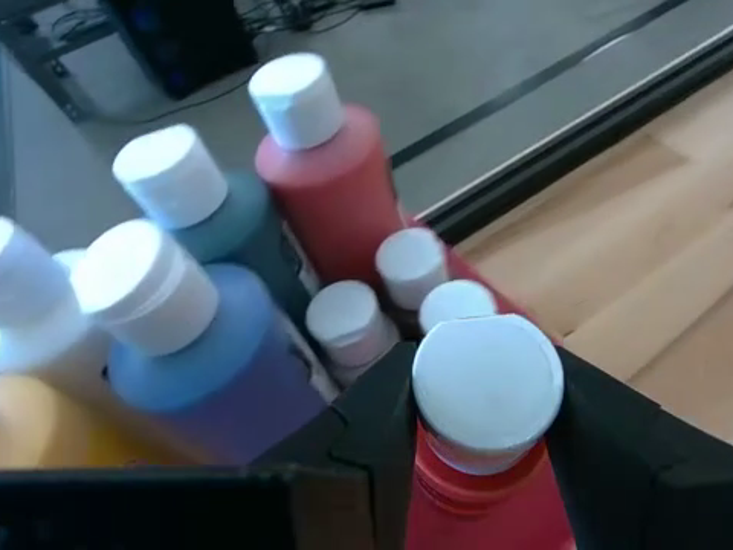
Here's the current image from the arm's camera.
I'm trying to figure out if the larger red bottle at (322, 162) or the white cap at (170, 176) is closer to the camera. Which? the white cap
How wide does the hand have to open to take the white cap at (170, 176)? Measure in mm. 27 mm
